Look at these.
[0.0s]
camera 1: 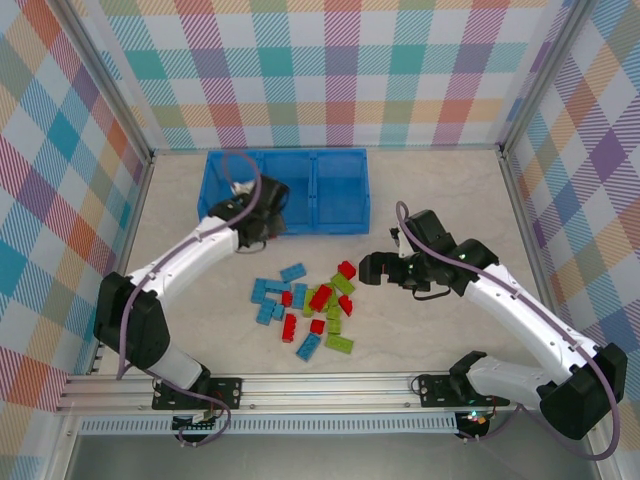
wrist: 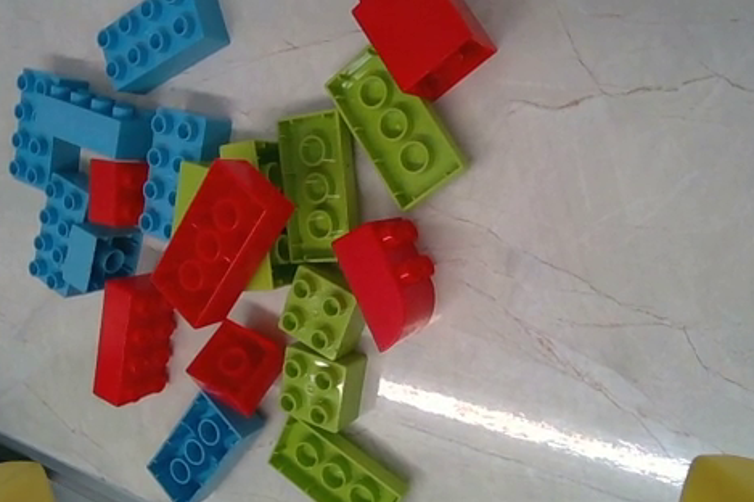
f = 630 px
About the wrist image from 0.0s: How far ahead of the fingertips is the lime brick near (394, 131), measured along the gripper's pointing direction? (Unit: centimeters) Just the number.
18.4
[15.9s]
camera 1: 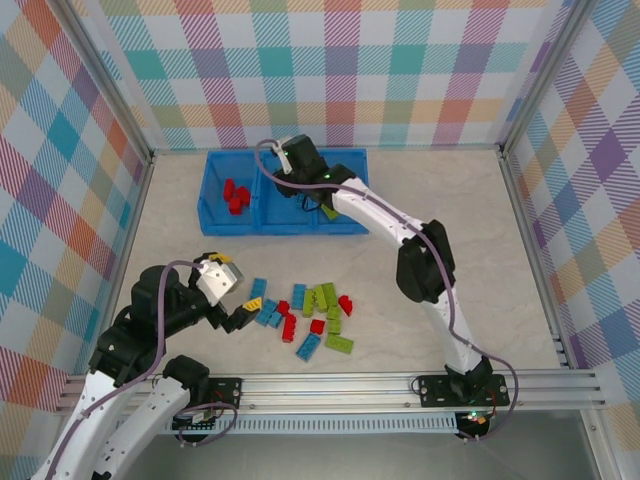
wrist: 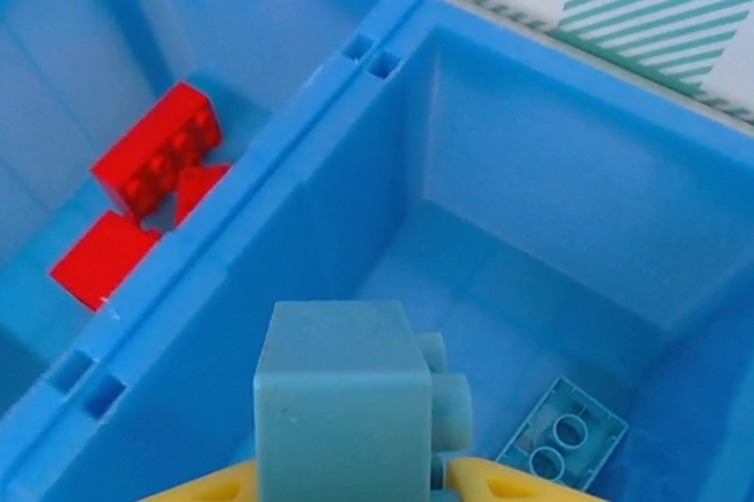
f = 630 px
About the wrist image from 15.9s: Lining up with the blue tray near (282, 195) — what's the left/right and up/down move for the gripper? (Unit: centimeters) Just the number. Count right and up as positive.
[-2.4, 0.4]
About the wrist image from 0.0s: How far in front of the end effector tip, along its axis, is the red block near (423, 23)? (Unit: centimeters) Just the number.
16.8
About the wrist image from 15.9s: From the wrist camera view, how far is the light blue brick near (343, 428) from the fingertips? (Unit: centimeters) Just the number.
3.0
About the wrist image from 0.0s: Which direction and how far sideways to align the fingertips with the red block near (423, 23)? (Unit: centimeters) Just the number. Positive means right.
2.2
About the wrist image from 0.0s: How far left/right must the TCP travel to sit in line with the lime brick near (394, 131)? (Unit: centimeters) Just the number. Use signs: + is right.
1.4
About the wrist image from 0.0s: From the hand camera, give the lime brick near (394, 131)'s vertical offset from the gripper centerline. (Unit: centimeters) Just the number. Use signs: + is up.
0.4
